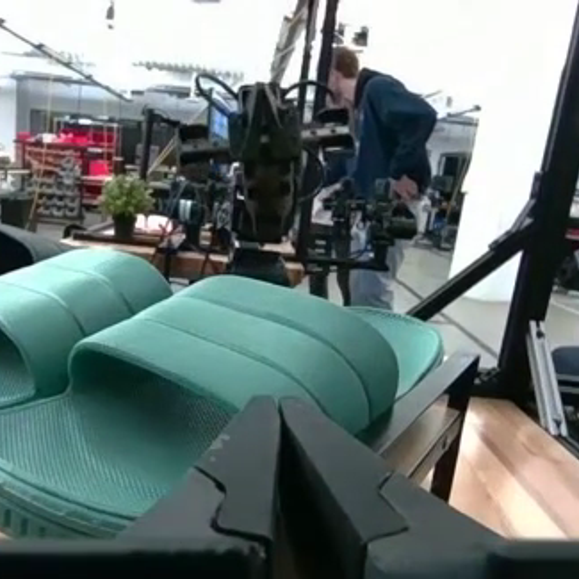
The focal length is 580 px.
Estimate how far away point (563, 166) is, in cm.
69.0
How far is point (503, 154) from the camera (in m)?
4.045
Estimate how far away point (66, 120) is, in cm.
479.7
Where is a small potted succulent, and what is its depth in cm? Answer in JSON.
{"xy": [125, 202], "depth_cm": 203.9}
